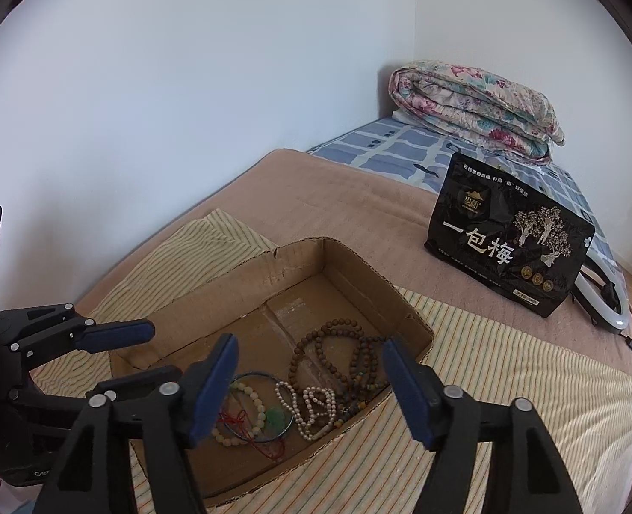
Query: How far from the camera would you say the point at (309, 43) is? [centimeters]
Result: 50 centimeters.
Query: What is the direct line distance between the point at (111, 215) and the point at (416, 108)? [centimeters]
Result: 105 centimeters.
Query: Checking: how far is the point at (474, 306) from the point at (431, 288)? [centimeters]
Result: 6 centimeters.
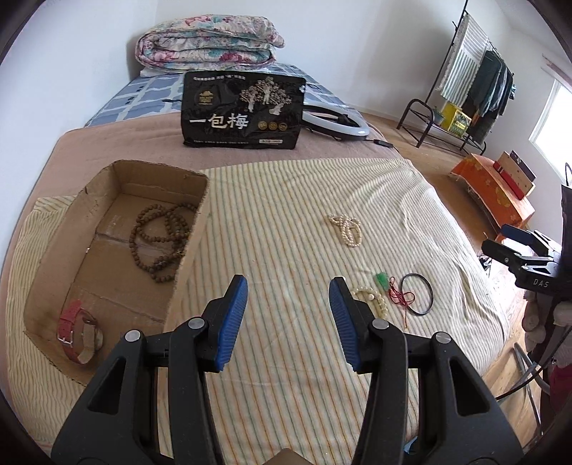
Query: How far from the camera would you say the point at (213, 326) is? [centimeters]
Result: 7 centimeters.
Query: What is the direct line distance between the point at (280, 208) and the point at (355, 389)? [centimeters]
Result: 26 centimeters.
Query: Checking: how far is the point at (245, 117) from the point at (213, 326)? [centimeters]
Result: 39 centimeters.
